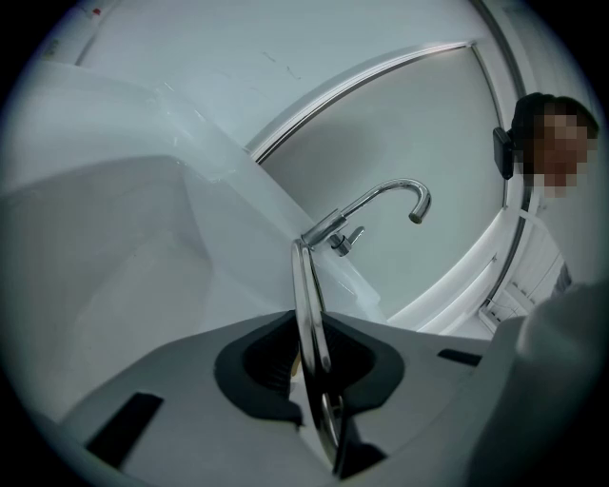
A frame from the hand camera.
range to point x=280, y=117 ... 26cm
estimated 3D distance, point x=286, y=230 to point x=290, y=282 ... 11cm
viewer distance to point x=274, y=218 ... 27cm
